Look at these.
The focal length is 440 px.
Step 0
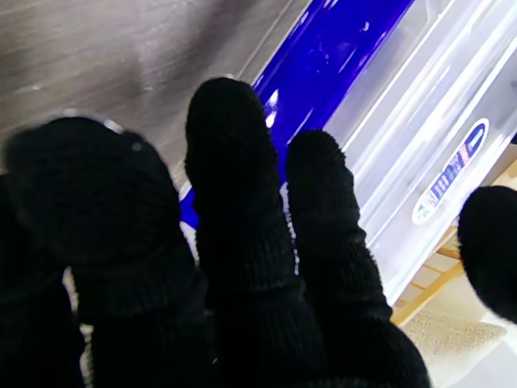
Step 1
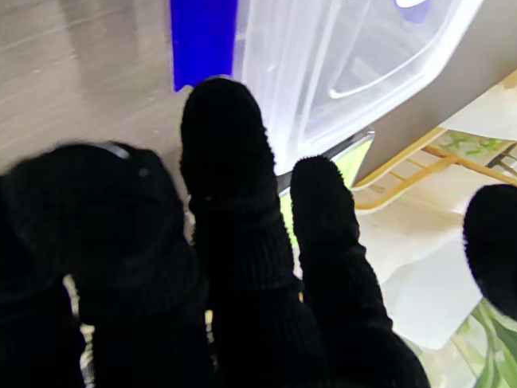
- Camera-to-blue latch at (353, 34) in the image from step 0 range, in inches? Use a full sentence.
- The camera is 5.4 inches from the blue latch at (353, 34) in the image from step 0.
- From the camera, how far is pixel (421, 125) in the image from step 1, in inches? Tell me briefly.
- Close to 24.6 inches.
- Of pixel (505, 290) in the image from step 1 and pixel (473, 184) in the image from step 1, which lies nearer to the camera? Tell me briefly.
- Closer: pixel (505, 290) in the image from step 1
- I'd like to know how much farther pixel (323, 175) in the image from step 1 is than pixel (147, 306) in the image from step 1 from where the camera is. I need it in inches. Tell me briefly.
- My estimate is 2.4 inches.
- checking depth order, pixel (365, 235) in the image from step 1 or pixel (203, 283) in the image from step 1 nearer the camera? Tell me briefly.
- Pretty sure it's pixel (203, 283) in the image from step 1.
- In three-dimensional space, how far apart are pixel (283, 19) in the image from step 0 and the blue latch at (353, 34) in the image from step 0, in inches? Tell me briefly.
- About 1.8 inches, straight-line.
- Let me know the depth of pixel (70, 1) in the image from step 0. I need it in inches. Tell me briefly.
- Around 4.4 inches.
